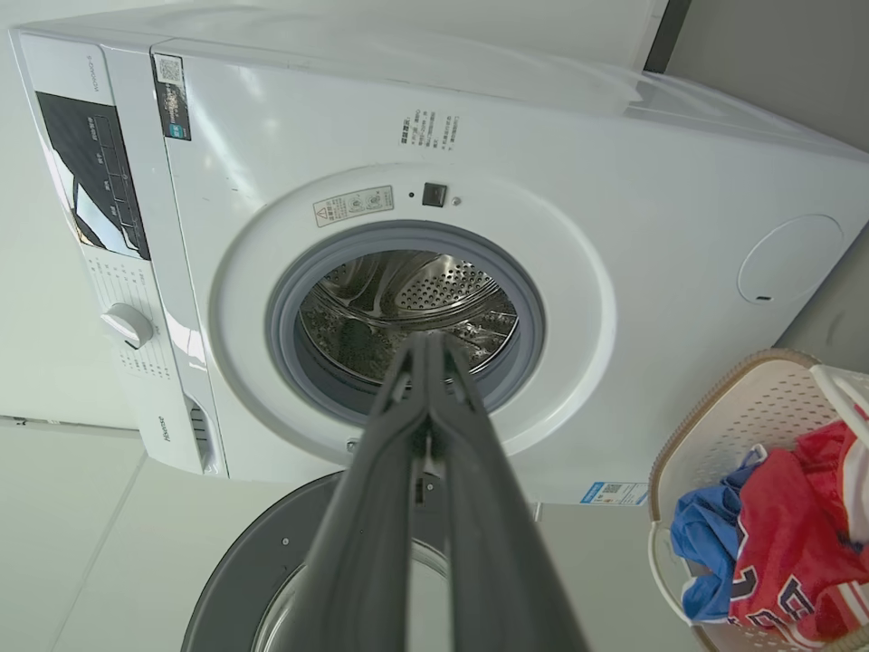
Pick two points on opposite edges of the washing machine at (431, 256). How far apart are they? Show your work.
True span ≈ 80.8 cm
Endpoints: (71, 230), (818, 285)
Apparent span = sqrt((818 - 71)^2 + (285 - 230)^2) = 749 px
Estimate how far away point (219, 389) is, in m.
0.577
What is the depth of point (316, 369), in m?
0.623
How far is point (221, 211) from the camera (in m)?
0.430
